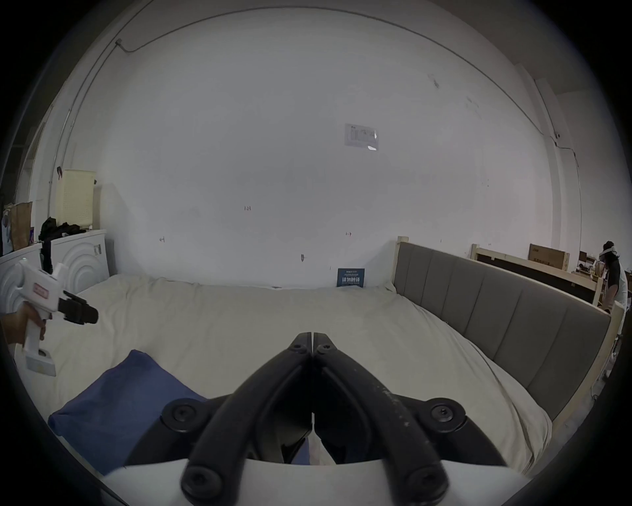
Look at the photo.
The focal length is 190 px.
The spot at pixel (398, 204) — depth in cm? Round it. 112
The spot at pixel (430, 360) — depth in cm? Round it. 44
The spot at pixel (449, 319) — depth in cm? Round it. 58
